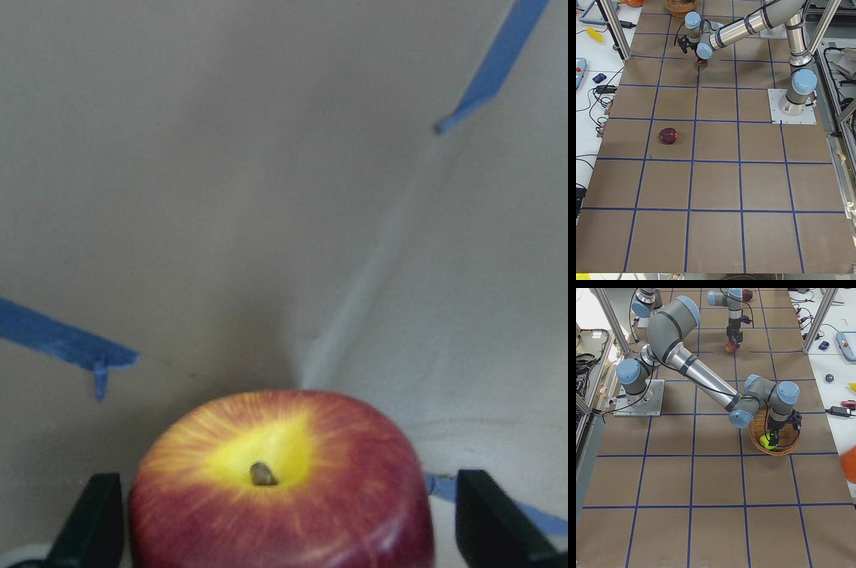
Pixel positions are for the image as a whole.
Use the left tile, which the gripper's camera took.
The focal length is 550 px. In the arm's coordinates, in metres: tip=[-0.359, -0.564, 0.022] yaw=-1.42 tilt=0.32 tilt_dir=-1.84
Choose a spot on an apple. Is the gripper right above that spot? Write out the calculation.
Apple: at (282, 493)
Going straight down, the gripper lands at: (267, 455)
Error right in the picture ~ -0.012 m, ignoring height (the point only appears right of the landing spot because of the viewpoint)
Error up in the picture ~ 0.021 m, ignoring height (the point only appears below the landing spot because of the viewpoint)
Picture right, in the arm's axes = (cos(yaw), sin(yaw)) = (cos(-1.42), sin(-1.42)) = (0.150, -0.989)
Picture up, in the arm's axes = (-sin(yaw), cos(yaw)) = (0.989, 0.150)
Move = error right * picture right + error up * picture up = -0.012 * (0.150, -0.989) + 0.021 * (0.989, 0.150) = (0.019, 0.015) m
Target = tip + move = (-0.359, -0.564) + (0.019, 0.015) = (-0.340, -0.549) m
Distance to move = sqrt(0.019**2 + 0.015**2) = 0.024 m
Lined up (within 0.02 m)? 0.024 >= 0.02, so no
